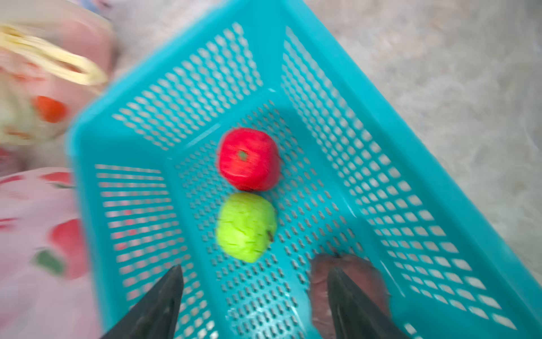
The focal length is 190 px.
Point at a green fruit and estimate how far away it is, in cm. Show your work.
Location: (247, 223)
Opposite edges: (218, 216), (272, 236)
Apparent size = √((272 - 218)² + (236 - 216)²) = 58 px
Physical size ≈ 6.1 cm
Depth = focal length · physical size / apparent size = 190 · 6.1 / 58 = 20.0 cm
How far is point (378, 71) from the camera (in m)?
0.23
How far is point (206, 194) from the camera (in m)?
0.26
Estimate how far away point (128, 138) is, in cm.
23.8
